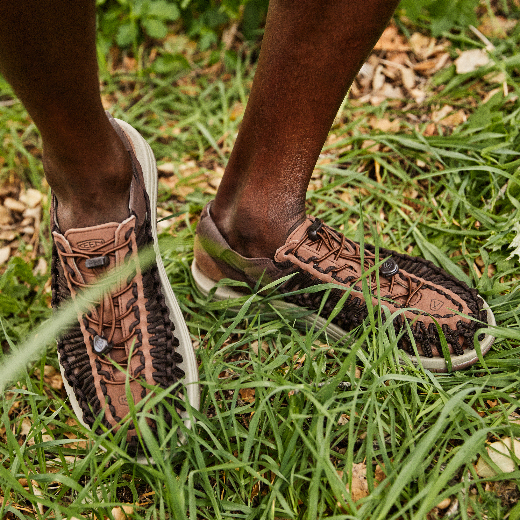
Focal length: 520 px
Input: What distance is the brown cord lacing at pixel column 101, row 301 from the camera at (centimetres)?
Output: 39.4
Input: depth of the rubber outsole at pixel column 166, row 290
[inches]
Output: 17.1
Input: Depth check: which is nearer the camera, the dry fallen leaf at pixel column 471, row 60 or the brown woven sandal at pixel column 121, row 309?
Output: brown woven sandal
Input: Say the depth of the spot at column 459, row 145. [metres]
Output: 0.536
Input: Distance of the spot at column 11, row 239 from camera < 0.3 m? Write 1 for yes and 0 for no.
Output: 0
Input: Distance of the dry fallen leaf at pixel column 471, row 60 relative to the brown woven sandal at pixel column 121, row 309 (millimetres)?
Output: 513
